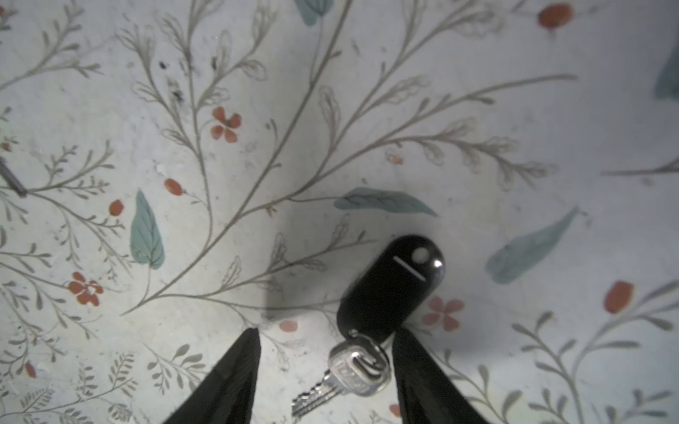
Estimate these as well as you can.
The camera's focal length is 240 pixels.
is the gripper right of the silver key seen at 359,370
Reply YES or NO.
NO
